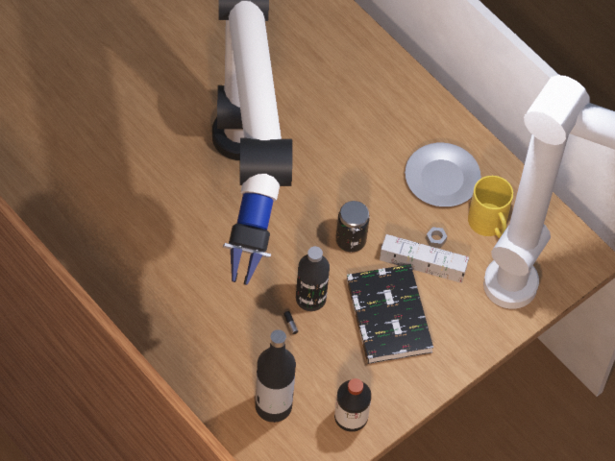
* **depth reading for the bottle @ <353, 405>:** 4.1 metres
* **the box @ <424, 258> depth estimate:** 4.3 metres
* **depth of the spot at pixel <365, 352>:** 4.3 metres
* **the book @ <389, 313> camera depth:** 4.3 metres
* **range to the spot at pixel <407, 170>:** 4.5 metres
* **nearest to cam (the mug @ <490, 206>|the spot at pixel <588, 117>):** The spot at pixel <588, 117>
